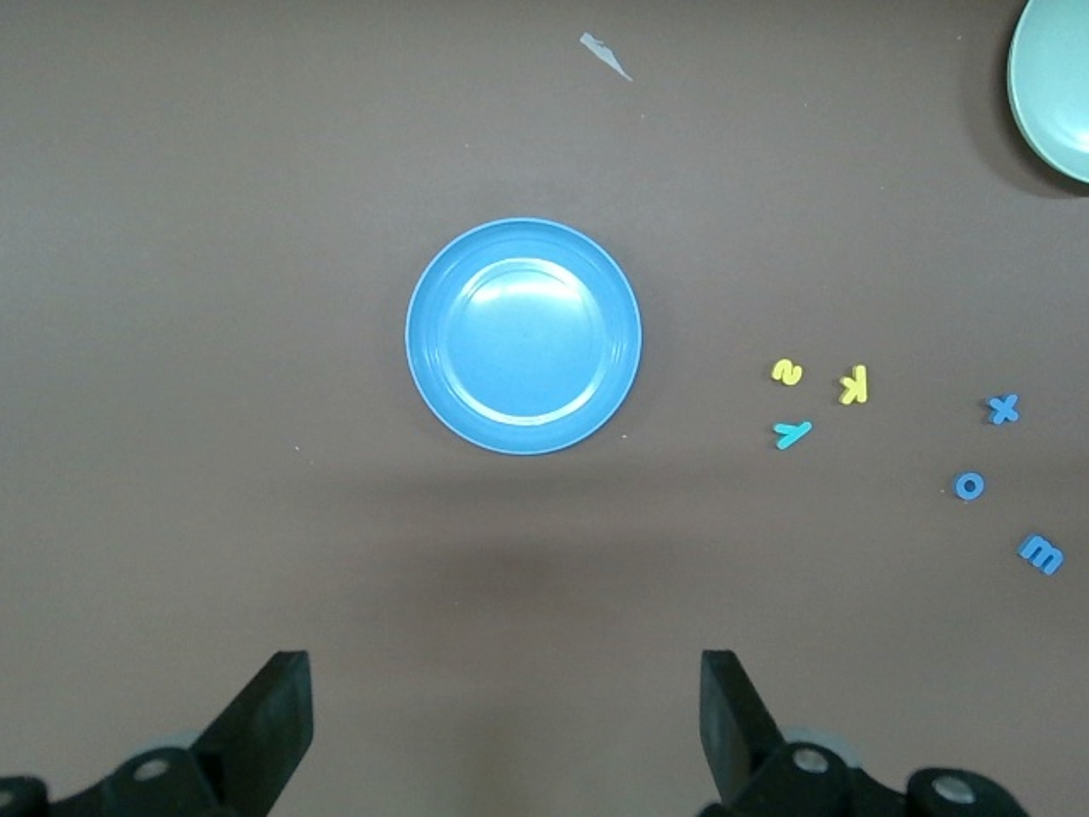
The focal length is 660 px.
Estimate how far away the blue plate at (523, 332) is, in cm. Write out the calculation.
Physical size ≈ 19.6 cm
Opposite edges: (523, 218), (523, 453)
Size in the image = 453 - 218 = 235 px
Distance = focal length · physical size / size in the image = 660 · 19.6 / 235 = 55.0 cm
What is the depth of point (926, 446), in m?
0.590
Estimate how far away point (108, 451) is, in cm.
58.8
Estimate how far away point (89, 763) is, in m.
0.627
